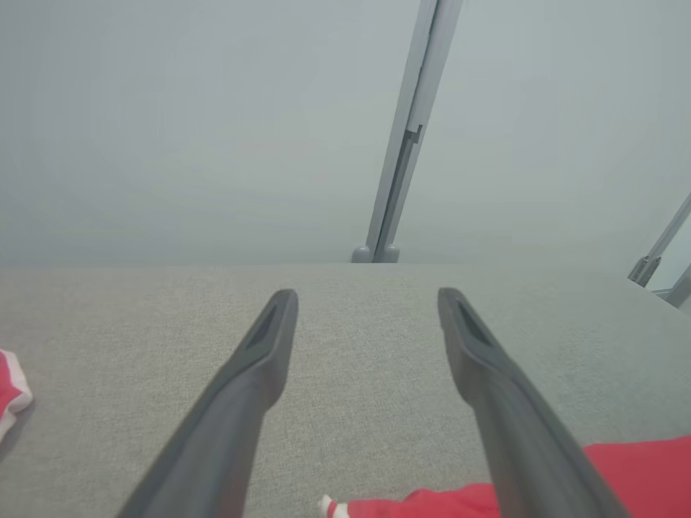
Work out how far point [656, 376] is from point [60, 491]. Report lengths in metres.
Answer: 0.490 metres
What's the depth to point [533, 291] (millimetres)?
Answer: 452 millimetres
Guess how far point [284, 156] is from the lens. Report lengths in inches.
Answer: 24.3 inches
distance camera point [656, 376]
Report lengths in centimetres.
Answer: 32.7 centimetres
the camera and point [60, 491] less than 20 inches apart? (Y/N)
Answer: Y
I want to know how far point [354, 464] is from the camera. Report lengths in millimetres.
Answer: 212 millimetres
